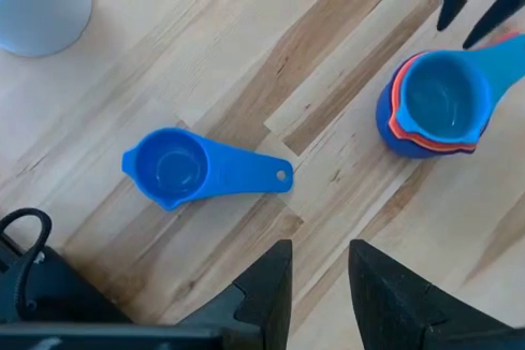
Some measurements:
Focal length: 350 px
For someone facing the camera, would it be right to tell them the blue measuring cup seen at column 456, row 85 is on their right compared to the handle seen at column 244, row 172?
no

Turning the picture a quarter turn clockwise, is the handle then above or below the blue measuring cup?
above

Scanning the photo bottom row first and moving up, which gets encountered later, the handle or the blue measuring cup?
the blue measuring cup

